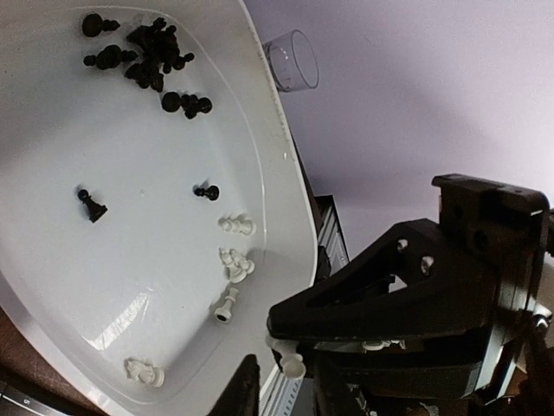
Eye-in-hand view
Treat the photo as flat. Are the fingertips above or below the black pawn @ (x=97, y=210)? below
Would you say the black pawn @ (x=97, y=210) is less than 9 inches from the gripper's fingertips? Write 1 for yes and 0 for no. 1
